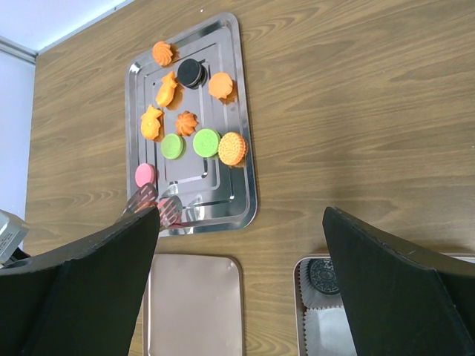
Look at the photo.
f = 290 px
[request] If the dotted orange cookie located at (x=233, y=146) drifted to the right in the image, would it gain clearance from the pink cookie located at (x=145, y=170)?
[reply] Yes
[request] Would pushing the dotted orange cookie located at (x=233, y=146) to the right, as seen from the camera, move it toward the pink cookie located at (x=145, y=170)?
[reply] No
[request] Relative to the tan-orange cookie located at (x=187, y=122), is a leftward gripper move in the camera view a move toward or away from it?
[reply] Toward
